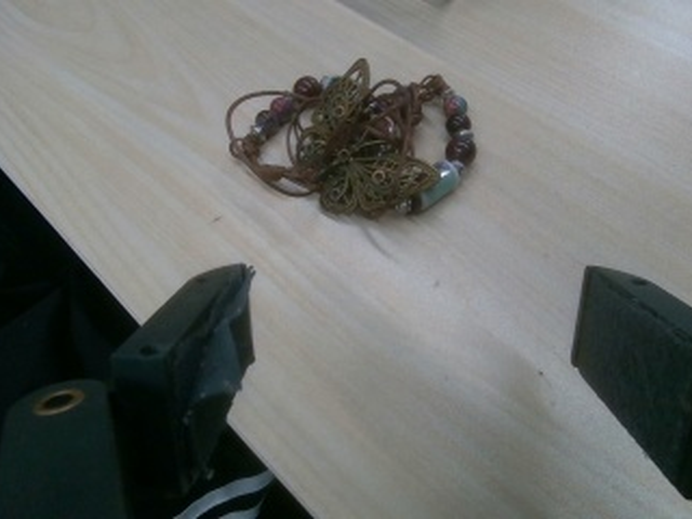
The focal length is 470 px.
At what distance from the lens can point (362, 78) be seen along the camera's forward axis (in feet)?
0.508

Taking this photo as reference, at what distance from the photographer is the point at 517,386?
121 millimetres

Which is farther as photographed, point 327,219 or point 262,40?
point 262,40

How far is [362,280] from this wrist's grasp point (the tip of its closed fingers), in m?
0.028

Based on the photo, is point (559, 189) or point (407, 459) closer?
point (407, 459)

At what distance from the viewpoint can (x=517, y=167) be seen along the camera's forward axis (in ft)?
0.484

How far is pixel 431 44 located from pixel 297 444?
146 millimetres

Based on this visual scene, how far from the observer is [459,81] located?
166 millimetres

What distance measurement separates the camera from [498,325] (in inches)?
5.03

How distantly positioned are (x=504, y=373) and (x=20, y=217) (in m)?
0.308

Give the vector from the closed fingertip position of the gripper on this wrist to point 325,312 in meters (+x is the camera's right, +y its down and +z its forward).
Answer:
(-0.020, 0.009, 0.023)

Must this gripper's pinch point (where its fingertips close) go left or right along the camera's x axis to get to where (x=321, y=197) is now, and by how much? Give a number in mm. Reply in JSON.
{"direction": "left", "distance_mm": 22}

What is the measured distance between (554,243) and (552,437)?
0.179 ft

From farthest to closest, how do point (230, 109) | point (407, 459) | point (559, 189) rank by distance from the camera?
point (230, 109) > point (559, 189) > point (407, 459)

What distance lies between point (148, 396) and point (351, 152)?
3.98 inches

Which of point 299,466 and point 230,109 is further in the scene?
point 230,109

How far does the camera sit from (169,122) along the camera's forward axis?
17.3 cm

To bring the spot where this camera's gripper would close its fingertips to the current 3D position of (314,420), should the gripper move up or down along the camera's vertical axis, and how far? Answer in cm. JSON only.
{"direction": "down", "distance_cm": 3.6}

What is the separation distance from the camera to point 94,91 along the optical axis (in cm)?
18.5

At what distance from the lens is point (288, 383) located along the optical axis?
0.128m

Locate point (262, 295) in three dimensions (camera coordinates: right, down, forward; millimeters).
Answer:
(-24, 11, 140)

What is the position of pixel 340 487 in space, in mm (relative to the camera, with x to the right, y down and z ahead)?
(-1, 56, 116)

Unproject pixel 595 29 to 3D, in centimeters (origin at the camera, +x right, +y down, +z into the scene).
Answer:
(9.3, -8.5, 16.8)

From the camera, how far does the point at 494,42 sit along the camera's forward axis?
0.563 feet

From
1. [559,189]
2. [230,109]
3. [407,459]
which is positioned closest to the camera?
[407,459]

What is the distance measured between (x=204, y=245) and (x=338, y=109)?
0.060 metres

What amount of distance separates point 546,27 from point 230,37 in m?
0.122
